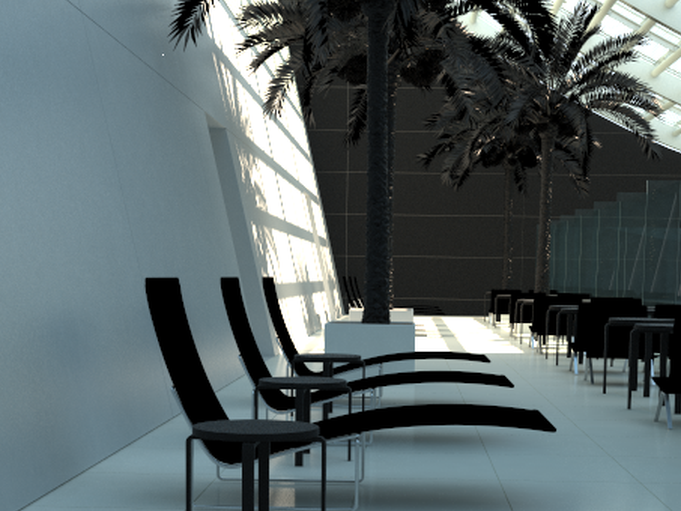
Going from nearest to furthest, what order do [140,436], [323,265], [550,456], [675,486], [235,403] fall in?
[675,486]
[550,456]
[140,436]
[235,403]
[323,265]

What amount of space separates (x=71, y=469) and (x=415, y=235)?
32.4 m

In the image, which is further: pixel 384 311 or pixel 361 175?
pixel 361 175

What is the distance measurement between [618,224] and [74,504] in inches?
680

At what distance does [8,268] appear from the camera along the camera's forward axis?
23.5ft

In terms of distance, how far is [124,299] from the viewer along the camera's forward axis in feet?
32.2

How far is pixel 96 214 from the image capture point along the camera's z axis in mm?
9587

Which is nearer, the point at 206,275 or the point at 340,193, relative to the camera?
the point at 206,275

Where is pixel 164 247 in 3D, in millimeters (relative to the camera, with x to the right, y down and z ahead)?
(-1588, -59, 11989)

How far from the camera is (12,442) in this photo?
6.52 m

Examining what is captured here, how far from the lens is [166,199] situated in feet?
41.5

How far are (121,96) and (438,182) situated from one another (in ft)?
93.1

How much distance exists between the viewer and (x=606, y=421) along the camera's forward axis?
1075cm

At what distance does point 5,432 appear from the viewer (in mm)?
6452

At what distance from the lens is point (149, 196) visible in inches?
466

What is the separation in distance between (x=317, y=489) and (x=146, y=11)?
810cm

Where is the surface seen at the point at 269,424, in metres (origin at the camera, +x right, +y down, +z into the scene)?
(-0.32, 0.75, 5.79)

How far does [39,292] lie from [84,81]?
2994 mm

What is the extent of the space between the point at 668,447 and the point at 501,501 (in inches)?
108

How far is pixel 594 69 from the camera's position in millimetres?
27315

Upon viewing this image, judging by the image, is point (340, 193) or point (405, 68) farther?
point (340, 193)

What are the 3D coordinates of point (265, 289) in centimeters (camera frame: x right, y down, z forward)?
(-66, 31, 1166)

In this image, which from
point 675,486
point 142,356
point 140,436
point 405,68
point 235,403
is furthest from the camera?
point 405,68
